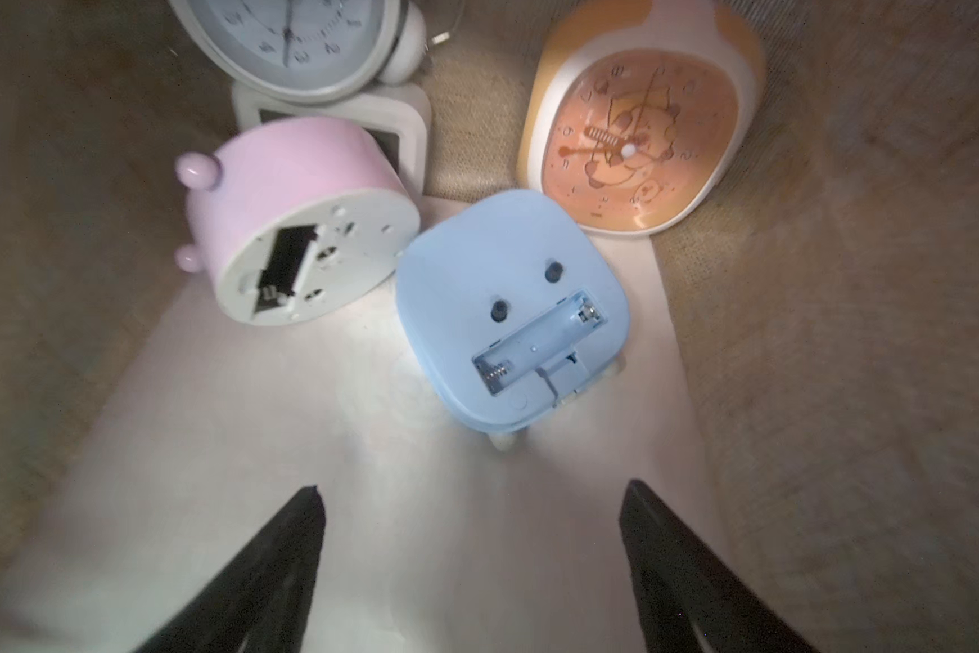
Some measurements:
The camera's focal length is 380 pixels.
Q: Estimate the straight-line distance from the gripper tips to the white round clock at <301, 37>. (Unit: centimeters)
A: 16.5
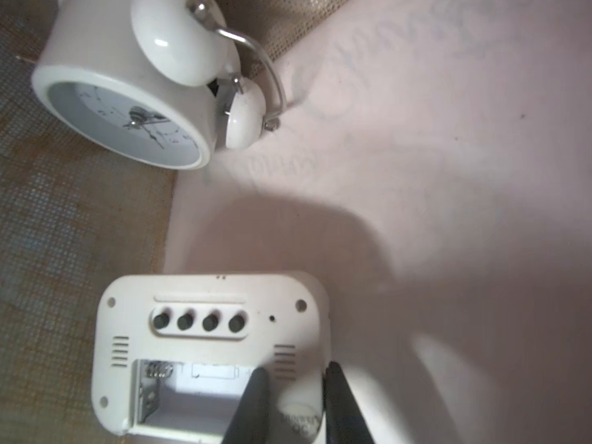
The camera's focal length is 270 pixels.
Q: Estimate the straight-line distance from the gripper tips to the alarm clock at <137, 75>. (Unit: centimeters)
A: 11.5
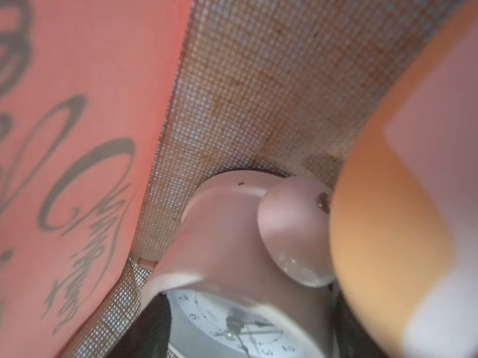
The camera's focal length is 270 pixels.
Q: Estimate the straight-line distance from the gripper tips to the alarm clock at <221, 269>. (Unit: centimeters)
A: 2.5
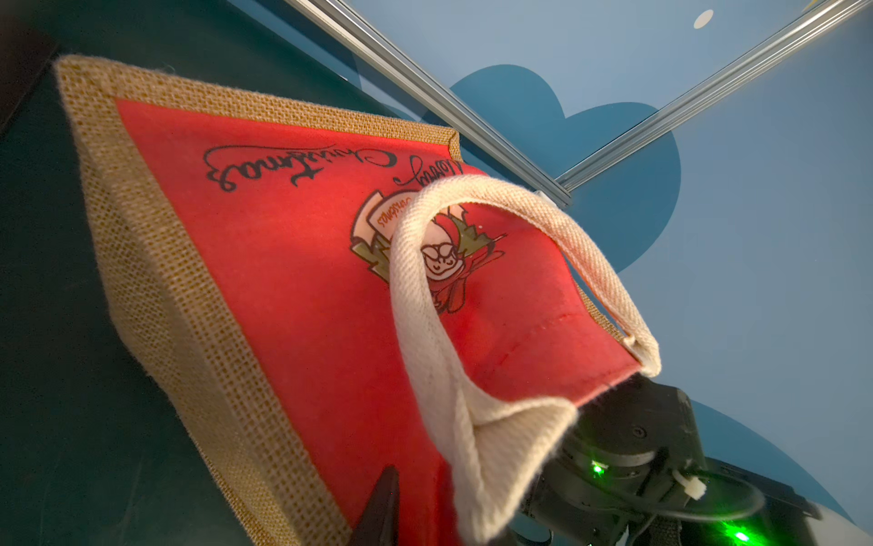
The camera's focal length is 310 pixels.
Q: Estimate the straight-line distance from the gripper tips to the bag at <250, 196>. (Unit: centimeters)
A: 12.4
